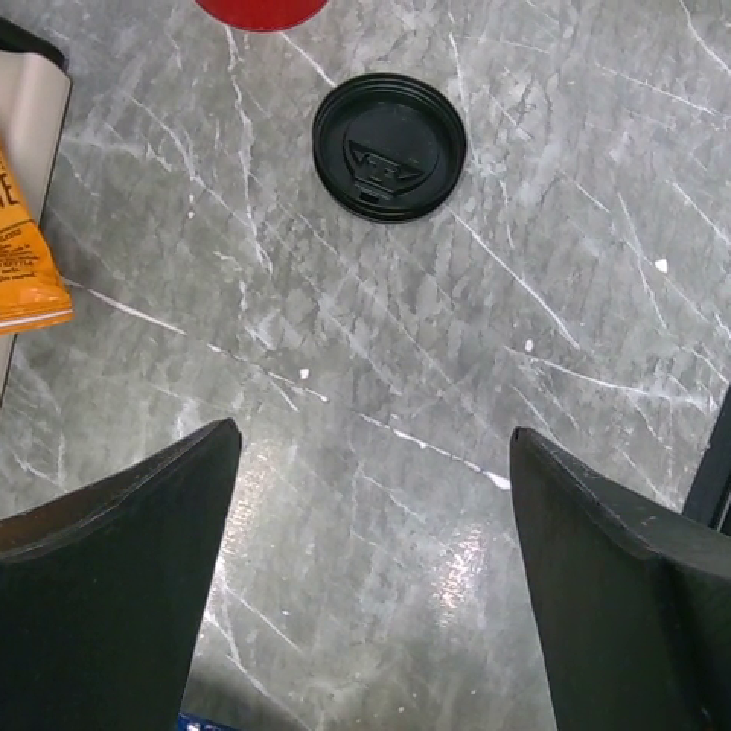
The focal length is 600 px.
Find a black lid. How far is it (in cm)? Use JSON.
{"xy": [389, 137], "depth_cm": 36.6}
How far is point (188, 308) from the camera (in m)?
0.364
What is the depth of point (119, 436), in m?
0.353
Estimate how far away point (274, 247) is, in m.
0.372
